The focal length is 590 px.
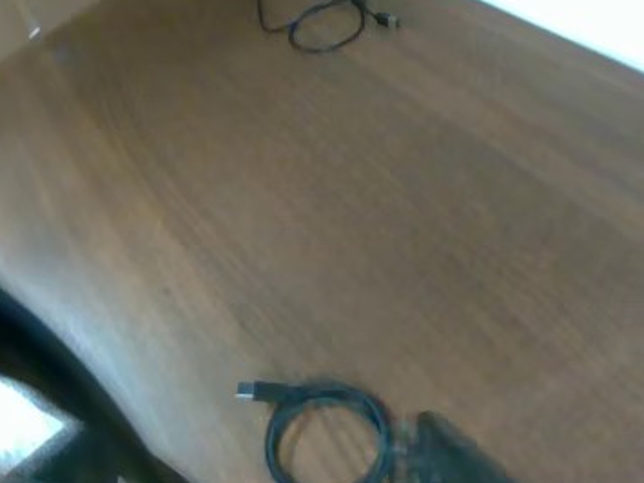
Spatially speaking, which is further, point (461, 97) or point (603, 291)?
point (461, 97)

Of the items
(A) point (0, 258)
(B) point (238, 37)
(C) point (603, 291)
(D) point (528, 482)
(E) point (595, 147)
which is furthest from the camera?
(B) point (238, 37)

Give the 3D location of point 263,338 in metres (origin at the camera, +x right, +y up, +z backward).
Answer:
(-0.049, -0.080, -0.486)

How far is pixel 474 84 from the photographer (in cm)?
59.0

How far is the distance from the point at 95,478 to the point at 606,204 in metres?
0.480

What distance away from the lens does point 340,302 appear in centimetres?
48.9

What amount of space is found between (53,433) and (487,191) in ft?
1.382

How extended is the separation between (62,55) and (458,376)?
72.5 cm

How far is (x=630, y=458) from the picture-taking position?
0.380 metres

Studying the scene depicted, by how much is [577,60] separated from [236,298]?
1.285 feet

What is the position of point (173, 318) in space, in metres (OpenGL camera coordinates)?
(-0.133, -0.069, -0.518)

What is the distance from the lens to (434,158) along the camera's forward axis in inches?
21.65

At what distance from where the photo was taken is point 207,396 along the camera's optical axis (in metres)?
0.468

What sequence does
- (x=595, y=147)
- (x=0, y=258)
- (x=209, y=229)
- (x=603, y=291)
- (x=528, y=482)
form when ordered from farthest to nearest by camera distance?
(x=0, y=258), (x=209, y=229), (x=595, y=147), (x=603, y=291), (x=528, y=482)

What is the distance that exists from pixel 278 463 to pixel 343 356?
0.303 ft

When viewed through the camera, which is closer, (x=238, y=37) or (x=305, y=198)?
(x=305, y=198)

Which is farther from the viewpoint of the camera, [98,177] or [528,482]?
[98,177]

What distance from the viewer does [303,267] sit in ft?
1.692

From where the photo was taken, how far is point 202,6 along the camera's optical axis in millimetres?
807

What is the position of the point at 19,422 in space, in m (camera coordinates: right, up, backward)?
(-0.265, -0.158, -0.496)

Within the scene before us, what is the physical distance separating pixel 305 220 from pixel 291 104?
164 millimetres

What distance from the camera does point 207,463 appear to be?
43.7 centimetres

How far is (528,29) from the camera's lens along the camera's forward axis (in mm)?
616
